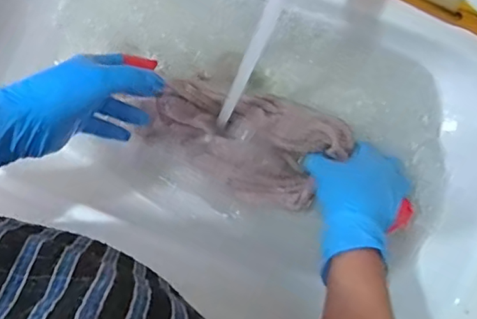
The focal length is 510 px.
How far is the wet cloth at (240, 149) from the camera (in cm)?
56.1
